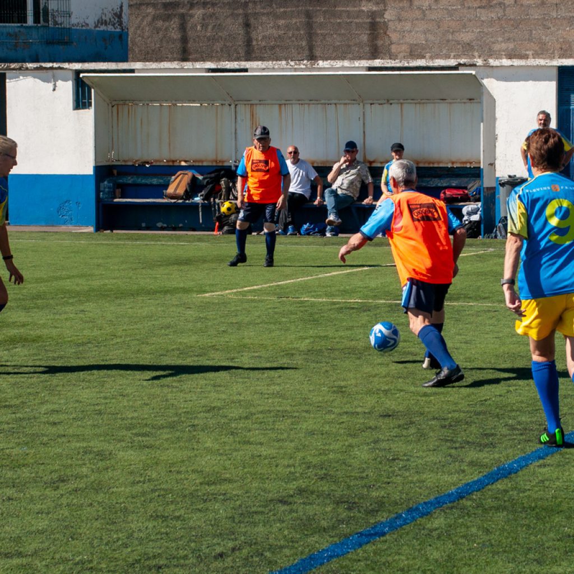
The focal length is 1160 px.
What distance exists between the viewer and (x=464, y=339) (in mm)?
9609

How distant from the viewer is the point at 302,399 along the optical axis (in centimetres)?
729

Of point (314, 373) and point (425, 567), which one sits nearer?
point (425, 567)

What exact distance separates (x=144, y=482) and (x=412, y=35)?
2401cm

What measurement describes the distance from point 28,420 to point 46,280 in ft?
25.9

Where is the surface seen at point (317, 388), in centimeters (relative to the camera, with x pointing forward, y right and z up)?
(765, 20, -67)

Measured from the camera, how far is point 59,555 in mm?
4426

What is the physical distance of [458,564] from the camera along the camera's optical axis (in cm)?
429

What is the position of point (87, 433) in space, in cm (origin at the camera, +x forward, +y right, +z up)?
(641, -111, -81)

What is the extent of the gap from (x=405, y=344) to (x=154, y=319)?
269 centimetres

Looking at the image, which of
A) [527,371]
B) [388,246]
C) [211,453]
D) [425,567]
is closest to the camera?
[425,567]

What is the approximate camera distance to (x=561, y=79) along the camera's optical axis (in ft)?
67.1

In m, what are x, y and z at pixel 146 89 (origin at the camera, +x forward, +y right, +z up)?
(23.34, -2.84, 3.98)

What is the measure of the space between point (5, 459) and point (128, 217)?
60.1 feet

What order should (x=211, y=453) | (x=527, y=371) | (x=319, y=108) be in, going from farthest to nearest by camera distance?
(x=319, y=108), (x=527, y=371), (x=211, y=453)

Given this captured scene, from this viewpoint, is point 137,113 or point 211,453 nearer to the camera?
point 211,453

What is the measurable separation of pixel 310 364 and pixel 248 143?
15106 mm

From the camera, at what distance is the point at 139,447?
607cm

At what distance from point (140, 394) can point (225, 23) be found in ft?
77.8

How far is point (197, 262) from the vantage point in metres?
16.6

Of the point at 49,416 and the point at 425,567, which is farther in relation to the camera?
the point at 49,416

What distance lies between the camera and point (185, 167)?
23766 millimetres

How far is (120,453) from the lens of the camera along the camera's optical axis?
595cm
